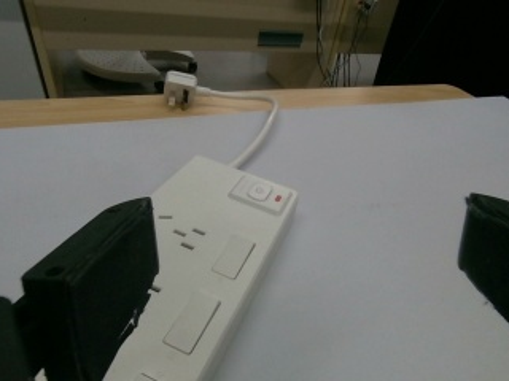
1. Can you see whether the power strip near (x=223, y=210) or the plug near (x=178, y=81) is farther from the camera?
The plug, it's more distant.
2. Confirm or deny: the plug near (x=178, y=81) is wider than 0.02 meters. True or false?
True
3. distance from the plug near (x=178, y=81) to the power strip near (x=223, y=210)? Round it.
I get 9 inches.
